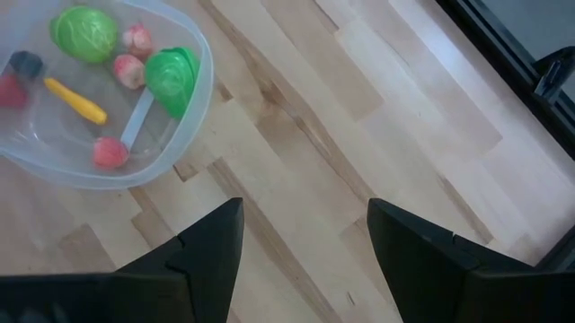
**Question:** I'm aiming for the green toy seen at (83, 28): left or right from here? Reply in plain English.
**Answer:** Left, as far as I can tell.

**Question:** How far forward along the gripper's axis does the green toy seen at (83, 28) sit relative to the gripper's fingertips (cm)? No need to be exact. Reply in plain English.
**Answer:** Something like 18 cm.

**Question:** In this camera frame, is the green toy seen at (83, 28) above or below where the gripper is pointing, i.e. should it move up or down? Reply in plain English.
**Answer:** Camera frame says up.

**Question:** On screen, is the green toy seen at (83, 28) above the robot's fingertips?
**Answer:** Yes.

